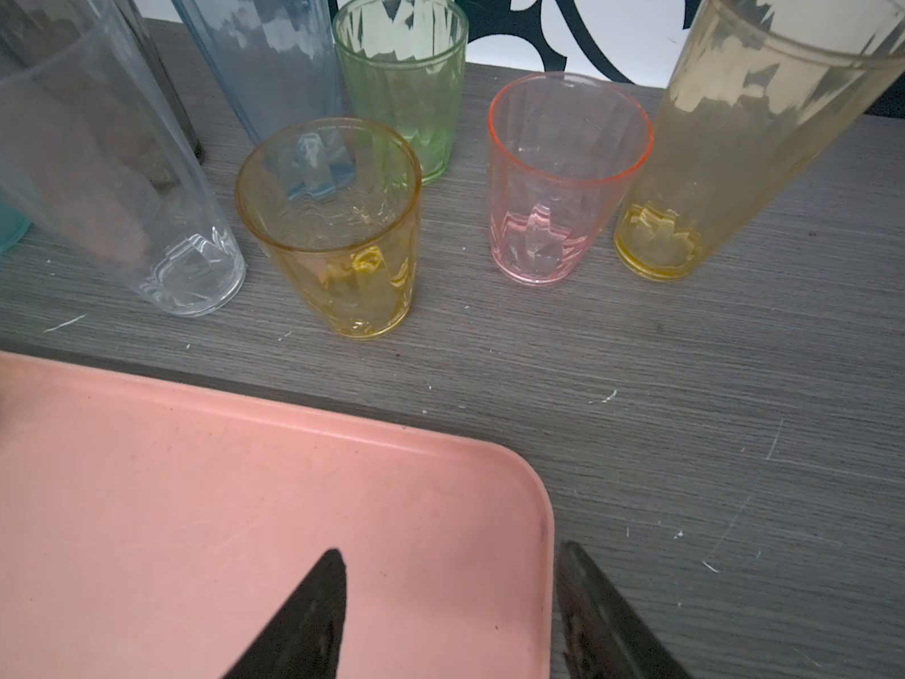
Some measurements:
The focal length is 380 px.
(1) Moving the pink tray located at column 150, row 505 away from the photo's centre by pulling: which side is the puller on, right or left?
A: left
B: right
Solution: A
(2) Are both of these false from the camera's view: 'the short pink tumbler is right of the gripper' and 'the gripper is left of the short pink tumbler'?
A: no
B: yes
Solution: A
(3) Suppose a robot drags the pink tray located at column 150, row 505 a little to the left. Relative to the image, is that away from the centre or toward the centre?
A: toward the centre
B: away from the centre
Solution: B
